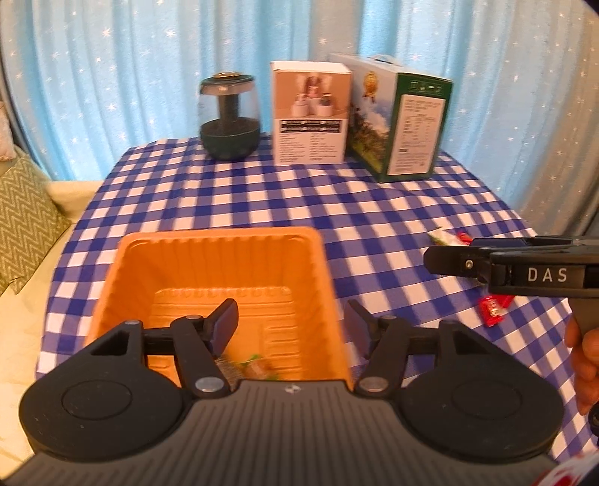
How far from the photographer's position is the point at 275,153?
0.499 metres

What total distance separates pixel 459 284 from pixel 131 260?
391 mm

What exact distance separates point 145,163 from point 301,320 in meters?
0.477

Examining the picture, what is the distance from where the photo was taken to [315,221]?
0.390m

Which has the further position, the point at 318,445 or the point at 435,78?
the point at 435,78

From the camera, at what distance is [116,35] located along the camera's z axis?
54.4 centimetres

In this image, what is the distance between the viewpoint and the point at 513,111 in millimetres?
604

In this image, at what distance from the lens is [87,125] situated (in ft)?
2.549

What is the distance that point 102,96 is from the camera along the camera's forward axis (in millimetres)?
677

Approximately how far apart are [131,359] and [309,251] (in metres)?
0.219

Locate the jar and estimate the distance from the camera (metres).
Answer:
(229, 116), 0.488 metres

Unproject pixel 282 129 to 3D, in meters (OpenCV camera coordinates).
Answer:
(-0.017, -0.188, 0.468)

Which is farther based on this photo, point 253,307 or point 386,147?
point 386,147

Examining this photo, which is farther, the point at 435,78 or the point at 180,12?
the point at 180,12

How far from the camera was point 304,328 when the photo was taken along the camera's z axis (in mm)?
249

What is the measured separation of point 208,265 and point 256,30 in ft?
2.119

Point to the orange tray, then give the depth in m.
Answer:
(221, 239), 0.275 m

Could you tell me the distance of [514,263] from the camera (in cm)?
9.5

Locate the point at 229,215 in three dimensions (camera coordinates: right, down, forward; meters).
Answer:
(-0.089, -0.029, 0.395)
